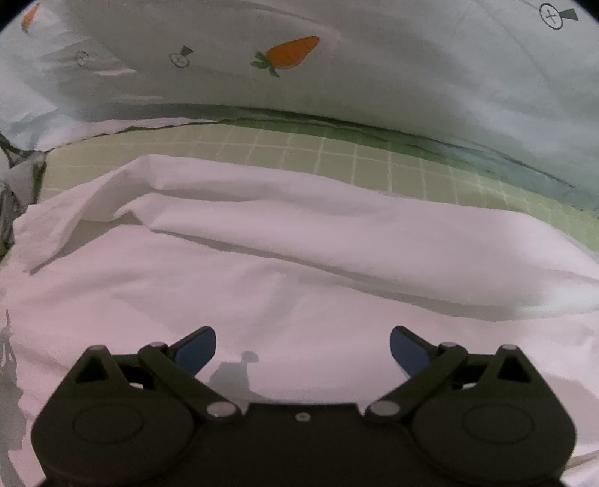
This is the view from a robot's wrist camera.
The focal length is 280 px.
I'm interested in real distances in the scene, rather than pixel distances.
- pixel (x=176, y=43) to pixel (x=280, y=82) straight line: 0.133 metres.
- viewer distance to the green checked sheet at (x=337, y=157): 0.281 metres.
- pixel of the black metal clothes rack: No black metal clothes rack visible.
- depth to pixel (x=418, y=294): 0.206 metres.
